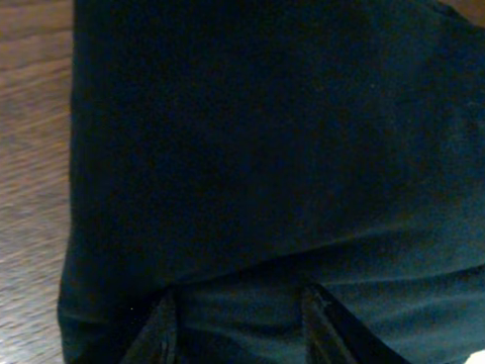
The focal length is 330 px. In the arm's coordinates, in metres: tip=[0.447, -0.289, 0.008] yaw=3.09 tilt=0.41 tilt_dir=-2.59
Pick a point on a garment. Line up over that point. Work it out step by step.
Garment: pixel (316, 140)
Going straight down, the gripper lands at: (225, 279)
Gap right in the picture ≈ 0.034 m
Gap up in the picture ≈ 0.043 m
Picture right, in the arm's axes = (cos(yaw), sin(yaw)) = (cos(3.09), sin(3.09)) = (-0.999, 0.052)
Picture up, in the arm's axes = (-sin(yaw), cos(yaw)) = (-0.052, -0.999)
Move = gap right * picture right + gap up * picture up = 0.034 * (-0.999, 0.052) + 0.043 * (-0.052, -0.999) = (-0.036, -0.041) m
Target = tip + move = (0.447, -0.289) + (-0.036, -0.041) = (0.411, -0.330) m
Distance to move = sqrt((-0.036)^2 + (-0.041)^2) = 0.055 m
Already lined up (within 0.02 m)? 0.055 >= 0.02, so no
